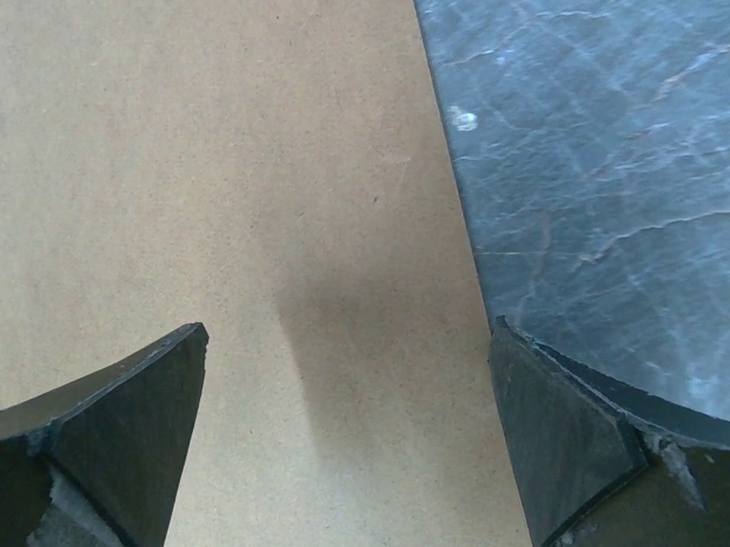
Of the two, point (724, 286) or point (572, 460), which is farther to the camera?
point (724, 286)

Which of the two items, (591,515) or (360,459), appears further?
(360,459)

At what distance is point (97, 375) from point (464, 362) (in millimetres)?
102

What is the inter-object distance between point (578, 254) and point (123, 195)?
175 millimetres

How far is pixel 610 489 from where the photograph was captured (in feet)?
0.263

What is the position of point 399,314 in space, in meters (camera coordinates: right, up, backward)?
(0.011, -0.013, -0.165)

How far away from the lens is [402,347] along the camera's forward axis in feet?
0.538

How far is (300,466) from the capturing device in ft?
0.568

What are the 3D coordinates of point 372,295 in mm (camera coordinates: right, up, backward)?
(2, -7, -168)

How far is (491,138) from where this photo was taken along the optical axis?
15.9 cm

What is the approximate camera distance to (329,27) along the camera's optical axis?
180 millimetres

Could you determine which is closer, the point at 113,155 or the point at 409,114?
the point at 409,114

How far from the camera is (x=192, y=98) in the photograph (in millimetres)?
199

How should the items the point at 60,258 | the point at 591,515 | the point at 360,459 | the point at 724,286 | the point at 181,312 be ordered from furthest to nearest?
the point at 60,258 → the point at 181,312 → the point at 360,459 → the point at 724,286 → the point at 591,515

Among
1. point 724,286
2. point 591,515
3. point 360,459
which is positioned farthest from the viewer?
point 360,459

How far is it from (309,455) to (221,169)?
4.30 inches

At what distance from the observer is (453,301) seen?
0.522 ft

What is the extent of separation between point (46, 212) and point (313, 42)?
0.468 ft

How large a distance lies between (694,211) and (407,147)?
0.275 feet

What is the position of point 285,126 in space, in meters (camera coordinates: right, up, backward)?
(-0.029, 0.053, -0.184)

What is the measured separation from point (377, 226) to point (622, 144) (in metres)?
0.076

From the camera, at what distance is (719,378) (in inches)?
5.30

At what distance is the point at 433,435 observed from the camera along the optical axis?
15.8 centimetres
